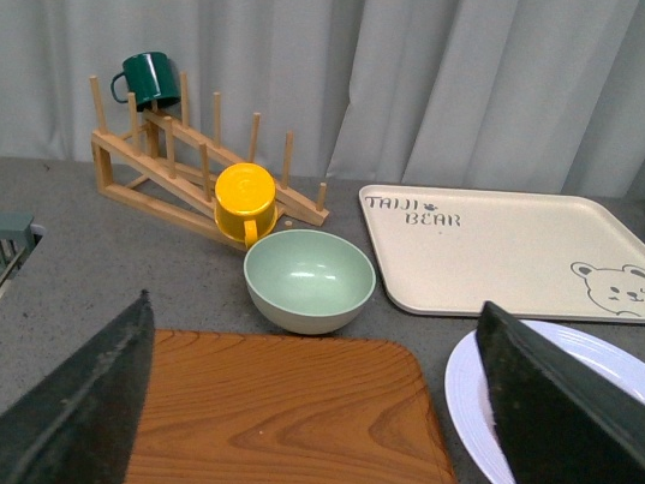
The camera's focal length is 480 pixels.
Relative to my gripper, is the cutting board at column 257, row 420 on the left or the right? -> Left
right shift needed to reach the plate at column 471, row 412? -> Yes
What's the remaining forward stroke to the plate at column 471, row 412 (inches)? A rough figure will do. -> 7 in
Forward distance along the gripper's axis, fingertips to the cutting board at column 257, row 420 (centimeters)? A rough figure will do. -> 19 cm
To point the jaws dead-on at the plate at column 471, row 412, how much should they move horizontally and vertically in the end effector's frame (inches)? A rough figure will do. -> 6 in to the right, 11 in down
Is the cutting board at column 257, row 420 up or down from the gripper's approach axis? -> Down
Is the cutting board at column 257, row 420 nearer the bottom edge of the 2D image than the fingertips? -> Yes
